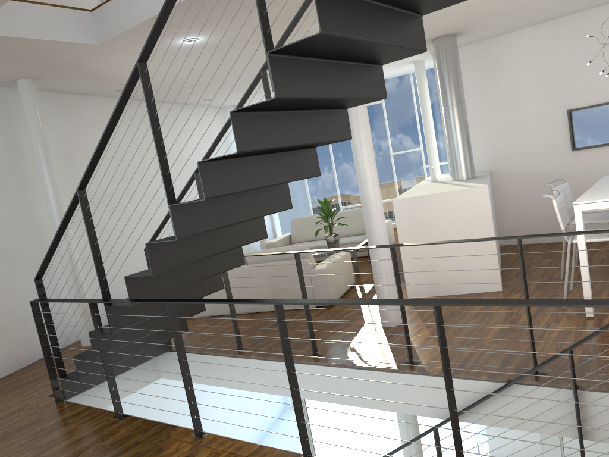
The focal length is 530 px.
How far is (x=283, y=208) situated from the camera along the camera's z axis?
315cm

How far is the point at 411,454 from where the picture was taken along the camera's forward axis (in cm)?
392

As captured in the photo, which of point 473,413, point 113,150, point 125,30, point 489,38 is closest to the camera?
point 473,413

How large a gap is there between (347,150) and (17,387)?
628cm

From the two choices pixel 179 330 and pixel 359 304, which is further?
pixel 179 330

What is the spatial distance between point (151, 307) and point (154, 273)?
629 millimetres

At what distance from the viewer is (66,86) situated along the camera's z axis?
5062 mm

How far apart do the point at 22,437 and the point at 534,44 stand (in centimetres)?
546

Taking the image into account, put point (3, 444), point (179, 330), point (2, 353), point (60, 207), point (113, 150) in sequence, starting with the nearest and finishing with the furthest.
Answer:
point (179, 330) → point (3, 444) → point (2, 353) → point (60, 207) → point (113, 150)

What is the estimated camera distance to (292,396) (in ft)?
7.18

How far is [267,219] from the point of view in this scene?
941 cm

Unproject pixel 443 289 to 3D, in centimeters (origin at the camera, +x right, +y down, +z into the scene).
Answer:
(114, 39, 432)

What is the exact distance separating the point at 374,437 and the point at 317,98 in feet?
10.2

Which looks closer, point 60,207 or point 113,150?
point 60,207

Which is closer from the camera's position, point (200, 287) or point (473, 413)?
point (473, 413)

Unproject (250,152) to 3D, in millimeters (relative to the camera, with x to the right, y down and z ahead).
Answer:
(-235, -391, 2301)

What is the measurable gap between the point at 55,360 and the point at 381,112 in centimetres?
655

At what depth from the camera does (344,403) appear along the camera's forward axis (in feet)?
10.9

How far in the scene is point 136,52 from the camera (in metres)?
4.33

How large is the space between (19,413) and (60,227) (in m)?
1.32

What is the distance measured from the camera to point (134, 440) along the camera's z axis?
2.74 meters

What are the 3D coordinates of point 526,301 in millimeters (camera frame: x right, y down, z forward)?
(659, 177, 1569)

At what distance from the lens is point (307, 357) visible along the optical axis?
137 inches
